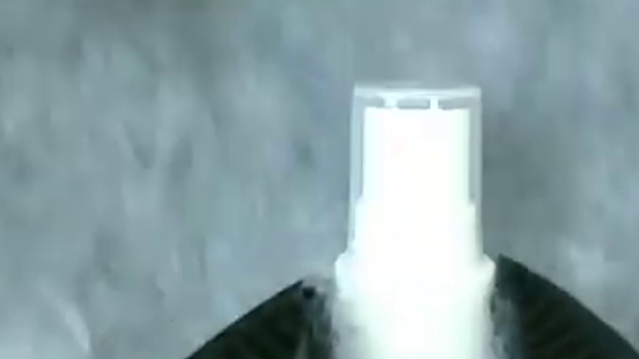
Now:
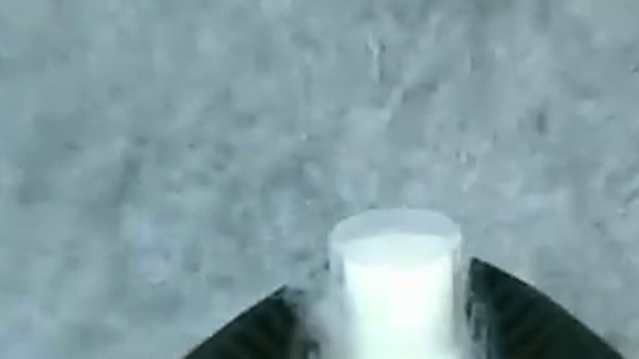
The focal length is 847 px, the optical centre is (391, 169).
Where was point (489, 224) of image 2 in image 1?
[296, 261]
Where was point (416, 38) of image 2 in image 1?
[155, 108]
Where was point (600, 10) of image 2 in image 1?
[317, 34]
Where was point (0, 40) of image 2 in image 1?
out of view
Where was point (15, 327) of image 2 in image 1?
out of view
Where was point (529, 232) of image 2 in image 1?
[335, 258]
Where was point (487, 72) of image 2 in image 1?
[236, 123]
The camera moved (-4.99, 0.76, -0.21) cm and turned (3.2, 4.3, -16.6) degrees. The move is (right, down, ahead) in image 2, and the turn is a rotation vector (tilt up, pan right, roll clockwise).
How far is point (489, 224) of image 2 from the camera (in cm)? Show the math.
Same point in image 1: (296, 261)
Lens distortion: small
Corrected for the turn = (296, 261) rotated by (-3.2, -4.3, 16.6) degrees = (201, 269)
Parallax in x = 201 - 489 = -288 px
Pixels from centre = 201 - 391 = -190 px
Depth = (focal length · move right - pixels from centre · move ahead) / parallax = (847 · (-4.99) - (-190) · (-0.21)) / (-288) = (-4226.53 - 39.9) / (-288) = -4266.43 / (-288) = 14.8 cm
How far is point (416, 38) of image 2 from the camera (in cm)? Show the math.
Same point in image 1: (155, 108)
Lens distortion: small
Corrected for the turn = (155, 108) rotated by (-3.2, -4.3, 16.6) degrees = (108, 79)
Parallax in x = 108 - 416 = -308 px
Pixels from centre = 108 - 391 = -283 px
Depth = (focal length · move right - pixels from centre · move ahead) / parallax = (847 · (-4.99) - (-283) · (-0.21)) / (-308) = (-4226.53 - 59.43) / (-308) = -4285.96 / (-308) = 13.9 cm
